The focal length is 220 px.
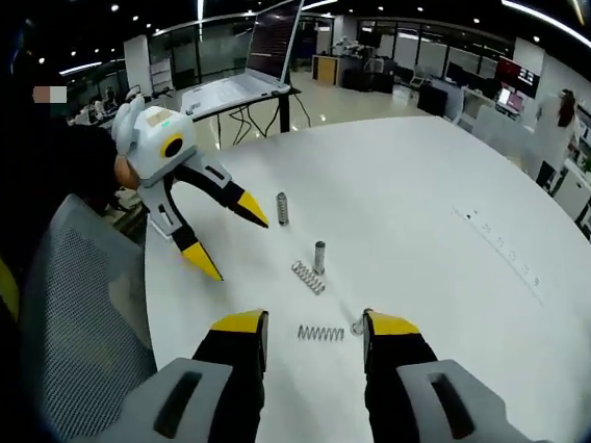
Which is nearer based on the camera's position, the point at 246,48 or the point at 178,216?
the point at 178,216

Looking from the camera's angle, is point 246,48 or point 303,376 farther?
point 246,48

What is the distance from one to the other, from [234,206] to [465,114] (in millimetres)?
2446

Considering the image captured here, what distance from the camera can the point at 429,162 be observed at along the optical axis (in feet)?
1.615

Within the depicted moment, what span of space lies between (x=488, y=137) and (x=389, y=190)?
2.855ft

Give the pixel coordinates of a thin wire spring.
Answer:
(283, 211)

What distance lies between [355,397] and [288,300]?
145 millimetres

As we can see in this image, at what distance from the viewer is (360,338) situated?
22.1 cm

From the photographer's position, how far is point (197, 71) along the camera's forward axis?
4.439 metres

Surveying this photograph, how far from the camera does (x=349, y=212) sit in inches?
14.45

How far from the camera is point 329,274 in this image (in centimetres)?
28.6

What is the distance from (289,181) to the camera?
0.435 metres

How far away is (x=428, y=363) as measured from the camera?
51 mm

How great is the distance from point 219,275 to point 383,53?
6672 millimetres

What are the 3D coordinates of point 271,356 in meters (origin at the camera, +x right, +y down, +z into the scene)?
(-0.030, 0.150, 0.213)

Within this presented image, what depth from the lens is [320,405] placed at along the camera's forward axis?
170 mm

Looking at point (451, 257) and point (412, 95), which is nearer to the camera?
point (451, 257)

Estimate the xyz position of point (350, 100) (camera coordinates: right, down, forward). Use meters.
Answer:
(0.952, -2.187, 3.453)
